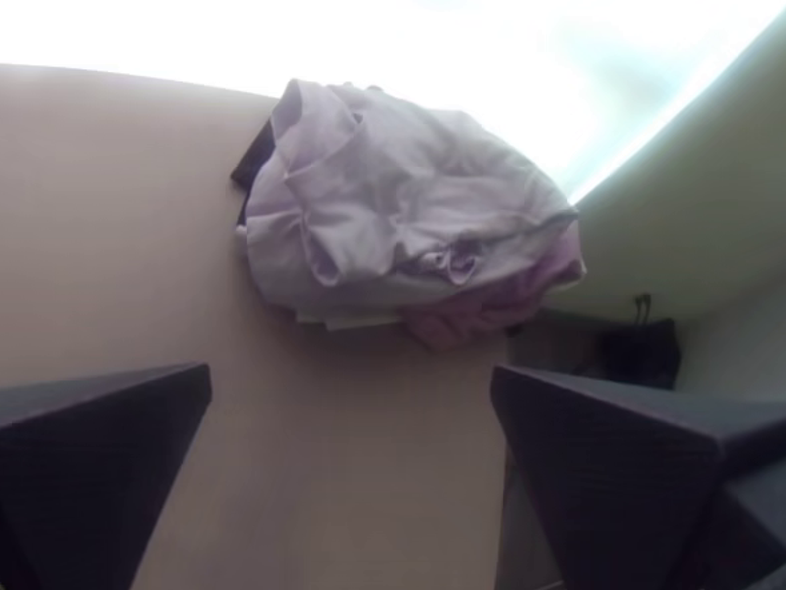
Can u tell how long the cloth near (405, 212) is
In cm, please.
30.6 centimetres
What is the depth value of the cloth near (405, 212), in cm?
39.3 centimetres
